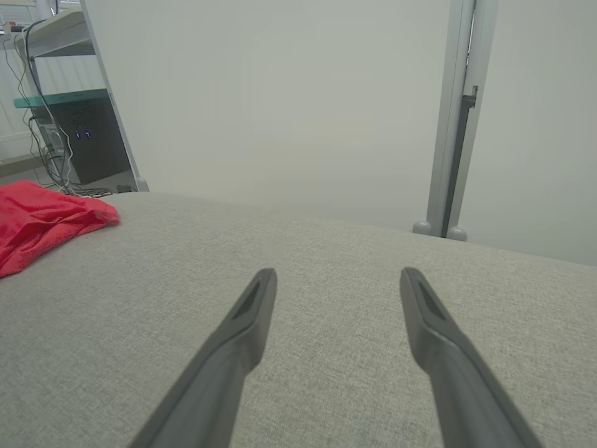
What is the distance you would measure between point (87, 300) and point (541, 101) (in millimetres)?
646

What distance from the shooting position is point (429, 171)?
60.0cm

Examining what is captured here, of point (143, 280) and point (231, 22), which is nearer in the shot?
point (143, 280)

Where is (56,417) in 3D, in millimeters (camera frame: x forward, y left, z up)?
(166, 130, -104)

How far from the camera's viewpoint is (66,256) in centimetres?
34.4

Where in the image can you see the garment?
(4, 228)

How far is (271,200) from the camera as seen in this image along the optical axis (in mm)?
853

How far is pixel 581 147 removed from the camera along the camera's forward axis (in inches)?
17.63

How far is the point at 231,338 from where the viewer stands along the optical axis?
0.076 metres

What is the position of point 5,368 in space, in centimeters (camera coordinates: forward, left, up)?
(20.5, 19.0, -9.3)

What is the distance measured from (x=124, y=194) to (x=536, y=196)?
2.433 feet

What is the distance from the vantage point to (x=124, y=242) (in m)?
0.360

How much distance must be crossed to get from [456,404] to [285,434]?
0.361 ft

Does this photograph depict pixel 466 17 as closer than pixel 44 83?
Yes

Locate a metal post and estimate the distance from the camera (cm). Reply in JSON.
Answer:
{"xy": [452, 117], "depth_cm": 54.7}

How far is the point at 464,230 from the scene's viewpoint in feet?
1.978

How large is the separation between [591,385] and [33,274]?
0.449 metres

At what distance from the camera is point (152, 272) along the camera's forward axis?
0.955 ft

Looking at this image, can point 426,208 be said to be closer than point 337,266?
No
